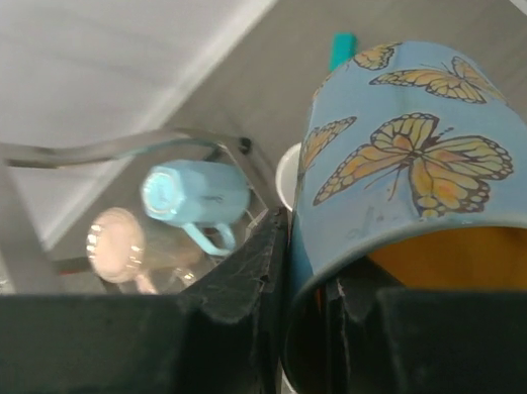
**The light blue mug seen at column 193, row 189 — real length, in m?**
Somewhere around 0.124 m.

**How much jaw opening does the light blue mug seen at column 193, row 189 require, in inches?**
My estimate is 3.2 in.

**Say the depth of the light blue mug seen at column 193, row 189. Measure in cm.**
Estimated at 47.2 cm.

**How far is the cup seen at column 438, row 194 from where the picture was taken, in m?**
About 0.087 m from the camera.

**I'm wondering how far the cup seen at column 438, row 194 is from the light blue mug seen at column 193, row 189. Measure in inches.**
~16.3 in

